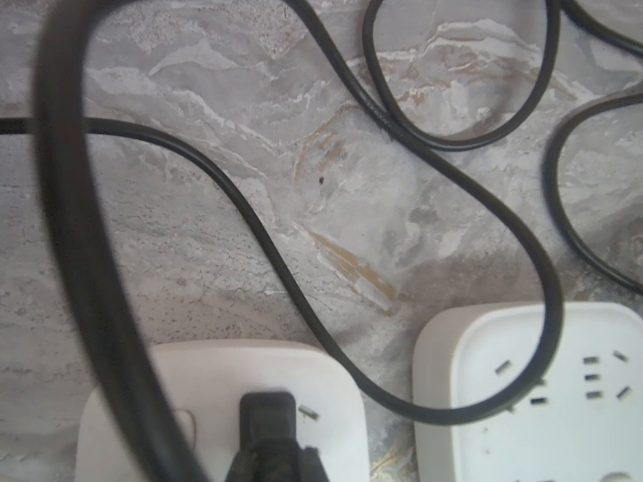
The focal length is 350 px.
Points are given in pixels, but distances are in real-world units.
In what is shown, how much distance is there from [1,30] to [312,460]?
0.19 m

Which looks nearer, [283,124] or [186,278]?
[186,278]

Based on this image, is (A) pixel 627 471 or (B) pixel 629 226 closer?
(A) pixel 627 471

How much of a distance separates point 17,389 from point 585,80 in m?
0.30

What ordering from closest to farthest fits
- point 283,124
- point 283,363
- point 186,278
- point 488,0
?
point 283,363 < point 186,278 < point 283,124 < point 488,0

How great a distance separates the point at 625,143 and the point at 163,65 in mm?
234

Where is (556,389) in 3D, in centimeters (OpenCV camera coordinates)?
(8.8, 5.3, 14.1)

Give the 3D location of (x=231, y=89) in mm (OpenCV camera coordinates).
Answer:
(-41, -62, 153)

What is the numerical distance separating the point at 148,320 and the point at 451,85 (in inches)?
6.84

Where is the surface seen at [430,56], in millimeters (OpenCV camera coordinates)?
(51, -83, 183)

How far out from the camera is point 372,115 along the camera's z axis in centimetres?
16.8

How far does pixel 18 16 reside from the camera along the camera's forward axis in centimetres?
13.3

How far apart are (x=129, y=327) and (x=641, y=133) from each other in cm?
26.2

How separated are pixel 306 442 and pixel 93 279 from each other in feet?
0.30

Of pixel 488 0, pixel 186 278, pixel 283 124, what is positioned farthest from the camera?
pixel 488 0

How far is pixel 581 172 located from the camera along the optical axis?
19.8 cm

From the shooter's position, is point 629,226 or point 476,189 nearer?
point 476,189

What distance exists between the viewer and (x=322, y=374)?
117mm

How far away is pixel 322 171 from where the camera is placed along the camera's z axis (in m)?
0.16

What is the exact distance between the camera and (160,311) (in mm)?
131

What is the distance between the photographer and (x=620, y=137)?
207 mm

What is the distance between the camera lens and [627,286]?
18.9cm

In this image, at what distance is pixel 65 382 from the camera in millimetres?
118
